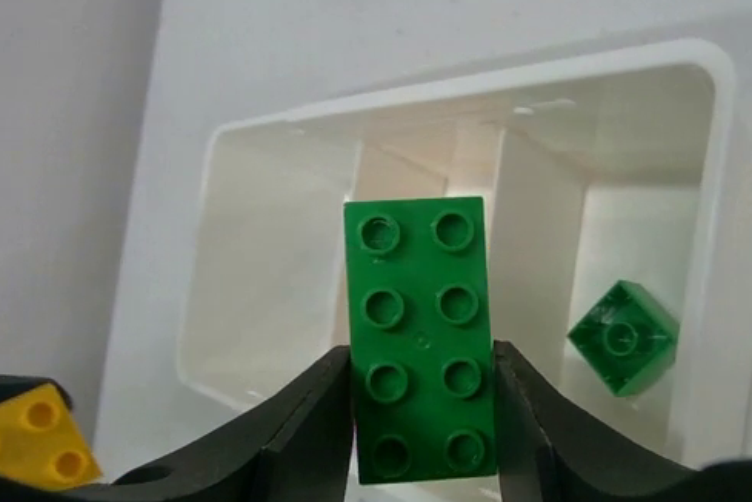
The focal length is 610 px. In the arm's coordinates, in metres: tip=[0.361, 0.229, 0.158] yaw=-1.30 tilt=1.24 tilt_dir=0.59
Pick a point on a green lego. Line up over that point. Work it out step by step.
Green lego: at (415, 251)
Spot straight below the gripper: (423, 357)
Error right in the image ≈ 0.012 m
Error up in the image ≈ 0.022 m
Image right, in the arm's axes = (cos(yaw), sin(yaw)) = (cos(-1.30), sin(-1.30)) = (0.267, -0.964)
Image up, in the arm's axes = (-sin(yaw), cos(yaw)) = (0.964, 0.267)
Move = error right × image right + error up × image up = 0.012 × (0.267, -0.964) + 0.022 × (0.964, 0.267) = (0.024, -0.006) m
Goal = tip + move = (0.361, 0.229) + (0.024, -0.006) = (0.385, 0.223) m
Distance to move = √(0.024² + (-0.006)²) = 0.025 m
Lined up to begin with (within 0.02 m)? 0.025 ≥ 0.02, so no
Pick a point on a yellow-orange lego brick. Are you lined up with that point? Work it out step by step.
Yellow-orange lego brick: at (26, 439)
Spot straight below the gripper: (423, 357)
Error right in the image ≈ -0.096 m
Error up in the image ≈ -0.019 m
Image right, in the arm's axes = (cos(yaw), sin(yaw)) = (cos(-1.30), sin(-1.30)) = (0.267, -0.964)
Image up, in the arm's axes = (-sin(yaw), cos(yaw)) = (0.964, 0.267)
Move = error right × image right + error up × image up = -0.096 × (0.267, -0.964) + (-0.019) × (0.964, 0.267) = (-0.044, 0.087) m
Goal = tip + move = (0.361, 0.229) + (-0.044, 0.087) = (0.317, 0.316) m
Distance to move = √((-0.044)² + 0.087²) = 0.097 m
Lined up (within 0.02 m)? 0.097 ≥ 0.02, so no
